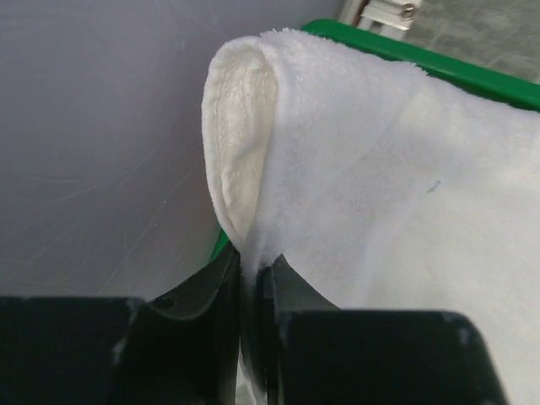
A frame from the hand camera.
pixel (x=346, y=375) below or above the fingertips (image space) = below
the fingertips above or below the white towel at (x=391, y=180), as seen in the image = below
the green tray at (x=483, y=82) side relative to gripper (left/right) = right
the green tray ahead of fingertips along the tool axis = 10.3 centimetres
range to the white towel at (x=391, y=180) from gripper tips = 9.5 centimetres
